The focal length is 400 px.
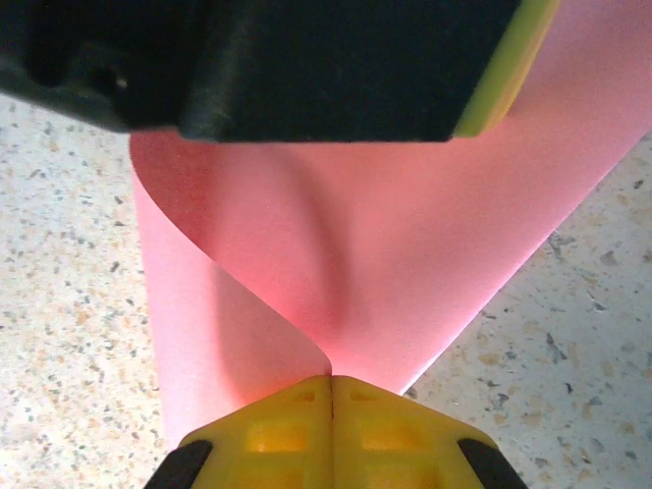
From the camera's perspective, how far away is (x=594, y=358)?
8.6 cm

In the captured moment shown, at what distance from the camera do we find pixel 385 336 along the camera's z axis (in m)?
0.092

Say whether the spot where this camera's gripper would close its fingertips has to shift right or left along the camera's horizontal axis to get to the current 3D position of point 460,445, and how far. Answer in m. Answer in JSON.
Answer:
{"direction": "right", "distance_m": 0.019}

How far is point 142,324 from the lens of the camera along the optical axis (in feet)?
0.424

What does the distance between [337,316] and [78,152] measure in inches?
4.18

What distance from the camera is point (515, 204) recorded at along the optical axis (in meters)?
0.088

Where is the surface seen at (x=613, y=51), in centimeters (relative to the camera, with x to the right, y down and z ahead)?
(5.8, -4.0, 8.1)

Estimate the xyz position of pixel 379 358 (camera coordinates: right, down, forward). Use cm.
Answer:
(1.2, 2.6, 9.4)

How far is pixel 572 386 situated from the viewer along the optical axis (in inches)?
3.46

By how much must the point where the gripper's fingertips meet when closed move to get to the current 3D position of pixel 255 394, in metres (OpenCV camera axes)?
(-0.020, 0.002, 0.008)

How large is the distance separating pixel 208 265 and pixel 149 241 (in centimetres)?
2.7

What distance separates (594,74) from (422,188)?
4.2 cm

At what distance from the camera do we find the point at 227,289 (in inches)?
4.00

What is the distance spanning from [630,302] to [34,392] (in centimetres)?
19.2

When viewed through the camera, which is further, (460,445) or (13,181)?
(13,181)

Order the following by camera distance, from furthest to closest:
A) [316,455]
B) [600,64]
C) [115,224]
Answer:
1. [115,224]
2. [600,64]
3. [316,455]

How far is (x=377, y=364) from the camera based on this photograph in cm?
9.4

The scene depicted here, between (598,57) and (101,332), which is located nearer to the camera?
(598,57)

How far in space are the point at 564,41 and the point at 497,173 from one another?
0.030m

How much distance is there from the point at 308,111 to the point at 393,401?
56mm

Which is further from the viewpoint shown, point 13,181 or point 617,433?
point 13,181

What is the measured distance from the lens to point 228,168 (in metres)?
0.101

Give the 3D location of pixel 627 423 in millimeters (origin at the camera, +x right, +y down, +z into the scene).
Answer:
(64, 38, 85)

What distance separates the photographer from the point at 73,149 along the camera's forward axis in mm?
133

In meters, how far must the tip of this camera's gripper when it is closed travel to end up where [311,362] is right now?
0.009

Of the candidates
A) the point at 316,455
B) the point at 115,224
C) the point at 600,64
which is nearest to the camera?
the point at 316,455

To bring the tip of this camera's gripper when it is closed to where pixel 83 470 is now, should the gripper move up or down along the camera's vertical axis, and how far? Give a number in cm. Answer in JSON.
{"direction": "down", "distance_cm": 4.6}
